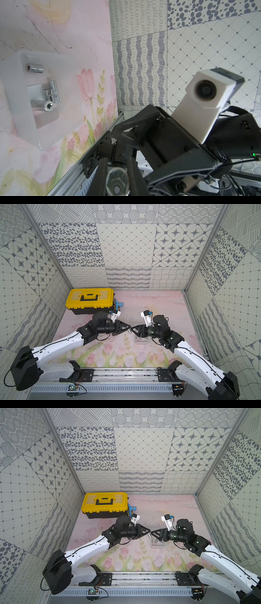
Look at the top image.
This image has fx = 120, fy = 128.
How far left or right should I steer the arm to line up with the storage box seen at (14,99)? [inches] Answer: Left by 6.4 inches.
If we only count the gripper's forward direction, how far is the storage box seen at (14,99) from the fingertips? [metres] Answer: 0.104 metres.
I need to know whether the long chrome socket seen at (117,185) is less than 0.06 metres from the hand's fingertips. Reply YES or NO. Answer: YES.
